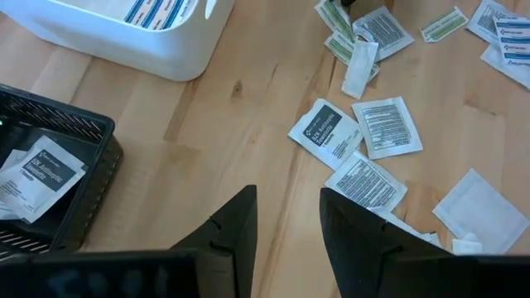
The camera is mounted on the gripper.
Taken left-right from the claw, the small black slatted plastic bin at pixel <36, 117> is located 20 cm to the left.
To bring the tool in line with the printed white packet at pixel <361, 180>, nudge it right.
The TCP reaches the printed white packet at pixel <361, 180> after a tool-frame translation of 7 cm to the right, 5 cm down and 12 cm forward.
